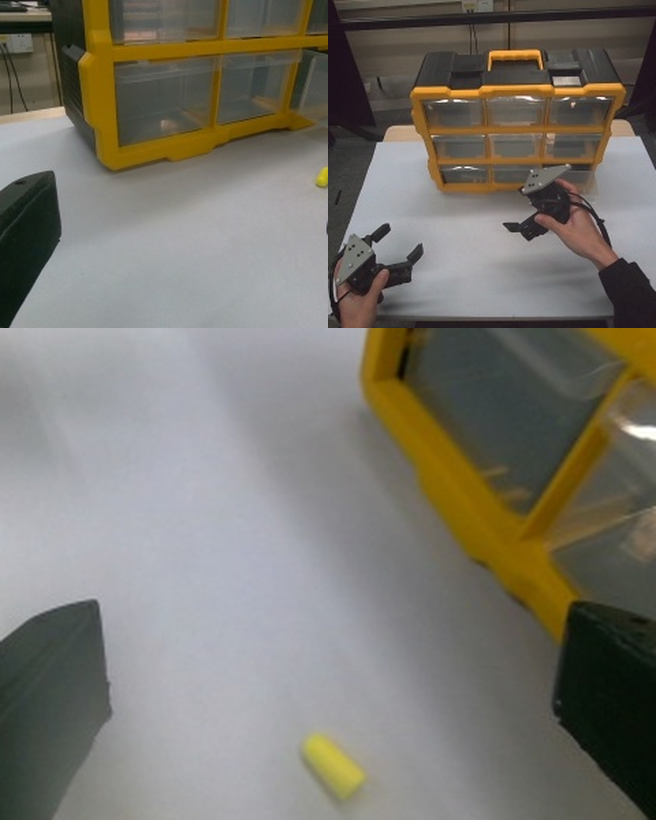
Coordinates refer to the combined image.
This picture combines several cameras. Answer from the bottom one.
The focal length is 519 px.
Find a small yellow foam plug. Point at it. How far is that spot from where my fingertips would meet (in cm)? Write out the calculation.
Where the fingertips would meet: at (325, 618), depth ≈ 11.2 cm
Small yellow foam plug: at (333, 766), depth ≈ 18.1 cm
Ahead = object depth − fingertip depth = 18.1 − 11.2 = 6.9 cm
Right of the fingertips ≈ 0.9 cm
Down from the fingertips ≈ 5.6 cm
Straight-line distance = √(ahead² + right² + down²) = √(6.9² + 0.9² + 5.6²) = 8.9 cm
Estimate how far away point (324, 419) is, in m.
0.296
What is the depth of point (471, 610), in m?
0.228
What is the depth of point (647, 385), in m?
0.148
